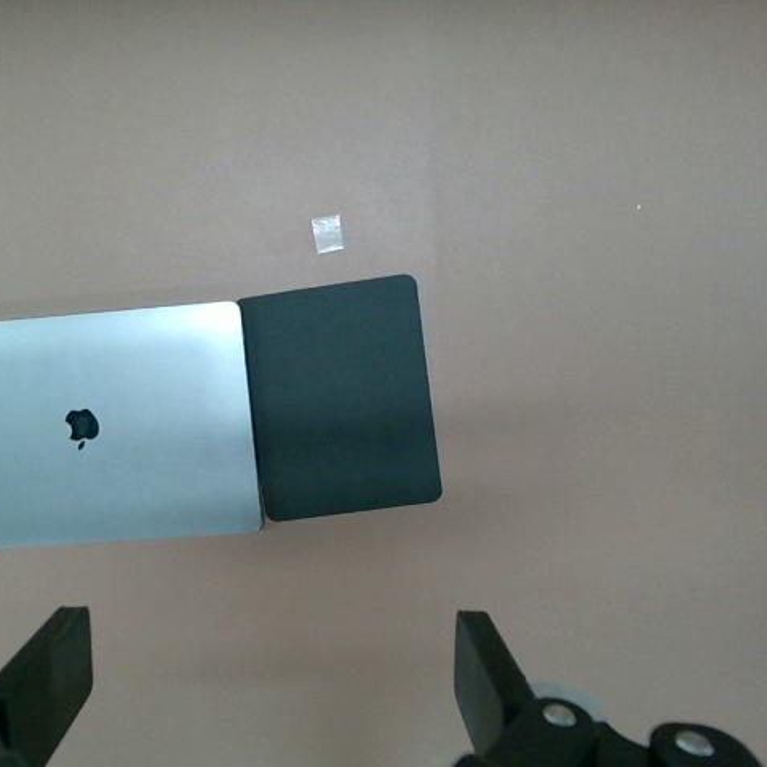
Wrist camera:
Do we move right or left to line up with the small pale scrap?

right

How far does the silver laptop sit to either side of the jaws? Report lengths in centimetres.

left: 20.0 centimetres

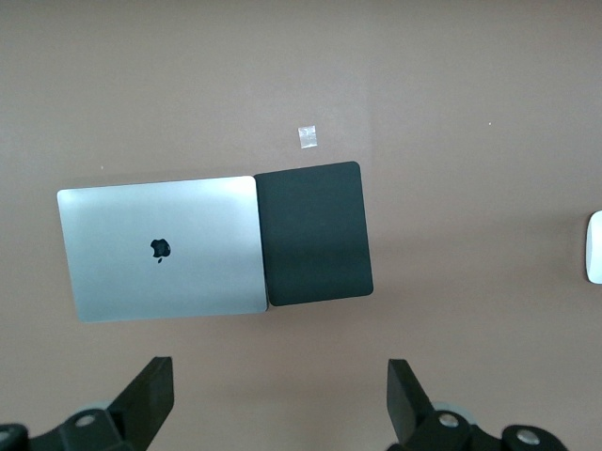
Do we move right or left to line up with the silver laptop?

left

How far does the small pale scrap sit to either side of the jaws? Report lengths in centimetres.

right: 1.6 centimetres

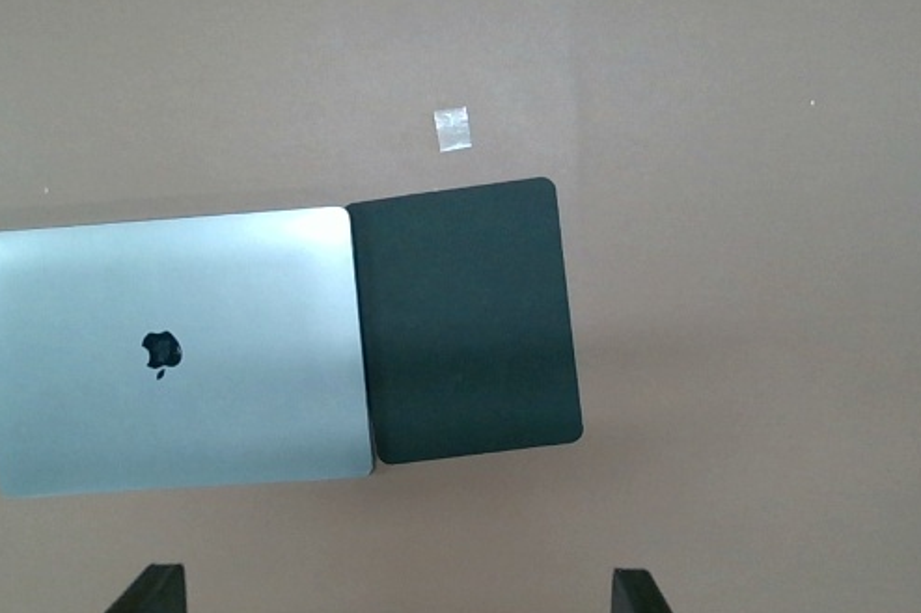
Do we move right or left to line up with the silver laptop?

left

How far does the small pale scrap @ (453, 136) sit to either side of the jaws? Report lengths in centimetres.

right: 1.6 centimetres

